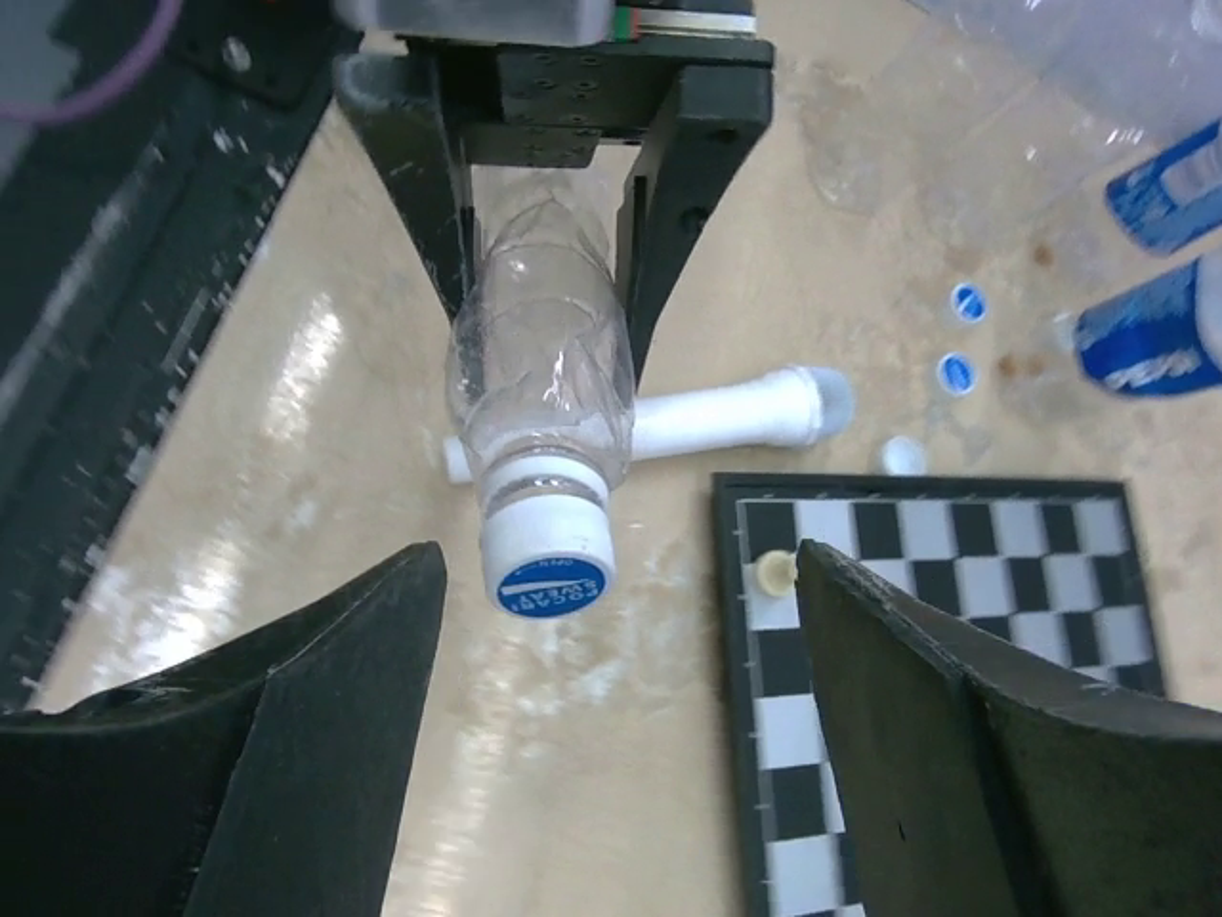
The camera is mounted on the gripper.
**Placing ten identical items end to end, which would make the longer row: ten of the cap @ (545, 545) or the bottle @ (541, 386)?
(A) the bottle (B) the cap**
A

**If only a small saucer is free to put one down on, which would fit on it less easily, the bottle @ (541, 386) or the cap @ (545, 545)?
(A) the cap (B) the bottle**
B

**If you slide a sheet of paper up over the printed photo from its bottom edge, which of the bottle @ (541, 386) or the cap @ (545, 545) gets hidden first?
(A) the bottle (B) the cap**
B

